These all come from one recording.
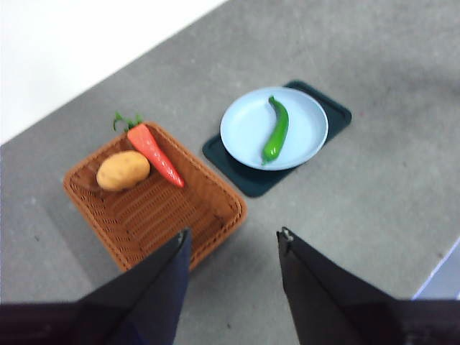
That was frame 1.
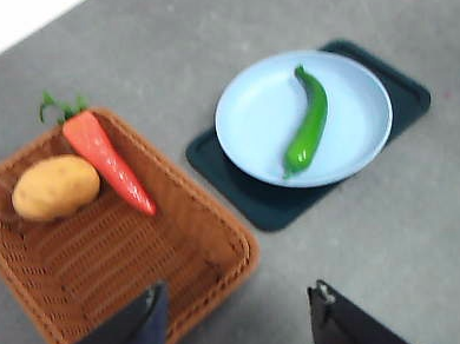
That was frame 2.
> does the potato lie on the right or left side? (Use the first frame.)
left
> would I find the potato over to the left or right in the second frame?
left
